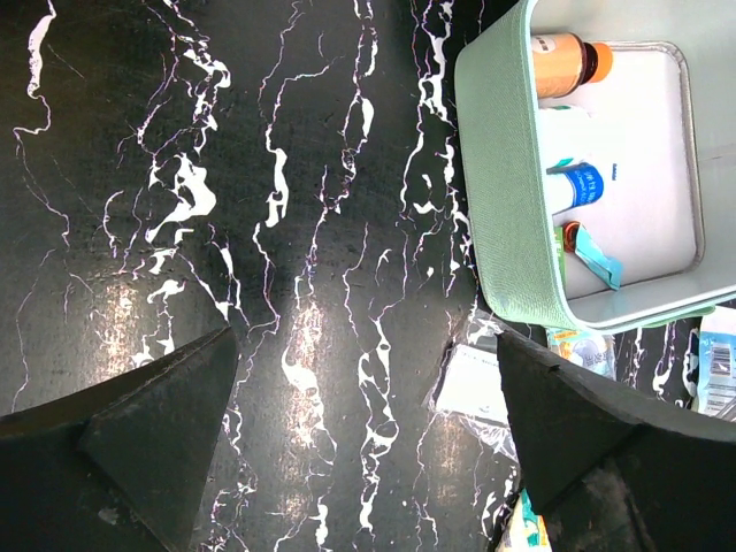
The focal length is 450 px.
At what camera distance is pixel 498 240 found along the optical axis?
0.32 m

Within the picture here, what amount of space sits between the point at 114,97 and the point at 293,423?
23.4 cm

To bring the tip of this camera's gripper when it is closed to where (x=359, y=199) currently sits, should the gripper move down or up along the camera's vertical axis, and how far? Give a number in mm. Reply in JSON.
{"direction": "up", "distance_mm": 76}

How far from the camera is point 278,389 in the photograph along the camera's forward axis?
0.992 ft

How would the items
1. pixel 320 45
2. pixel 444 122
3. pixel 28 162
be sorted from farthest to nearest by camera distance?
pixel 444 122, pixel 320 45, pixel 28 162

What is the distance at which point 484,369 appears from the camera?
0.35 m

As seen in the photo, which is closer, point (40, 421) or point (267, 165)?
point (40, 421)

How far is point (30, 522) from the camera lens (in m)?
0.06

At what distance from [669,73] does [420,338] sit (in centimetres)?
33.7

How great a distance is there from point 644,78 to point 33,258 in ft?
1.60

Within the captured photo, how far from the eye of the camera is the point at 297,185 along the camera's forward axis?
0.30 meters

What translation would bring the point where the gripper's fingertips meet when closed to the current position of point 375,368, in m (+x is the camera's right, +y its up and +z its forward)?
(0.006, -0.045, 0.176)

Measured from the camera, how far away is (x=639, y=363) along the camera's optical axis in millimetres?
414

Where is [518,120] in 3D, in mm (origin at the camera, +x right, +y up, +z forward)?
(92, 99, 277)

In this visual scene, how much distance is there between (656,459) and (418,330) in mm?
270

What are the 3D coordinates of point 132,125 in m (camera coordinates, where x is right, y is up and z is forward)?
(-0.143, 0.093, 0.268)

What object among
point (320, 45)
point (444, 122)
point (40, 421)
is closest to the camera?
point (40, 421)

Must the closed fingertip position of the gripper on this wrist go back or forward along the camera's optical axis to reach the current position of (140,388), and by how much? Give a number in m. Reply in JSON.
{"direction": "back", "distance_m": 0.058}

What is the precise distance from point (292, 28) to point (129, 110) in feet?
0.39

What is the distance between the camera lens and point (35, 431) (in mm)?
62

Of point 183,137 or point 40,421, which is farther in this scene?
point 183,137

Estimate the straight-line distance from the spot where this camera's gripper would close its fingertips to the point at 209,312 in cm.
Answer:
17.0

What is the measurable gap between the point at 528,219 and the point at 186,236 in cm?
21.5

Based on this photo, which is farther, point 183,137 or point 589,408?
point 183,137

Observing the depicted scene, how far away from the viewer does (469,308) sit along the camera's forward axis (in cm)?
35.0

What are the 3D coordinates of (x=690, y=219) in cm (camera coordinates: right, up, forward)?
(30.4, 5.8, 42.0)

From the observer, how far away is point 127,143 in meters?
0.27
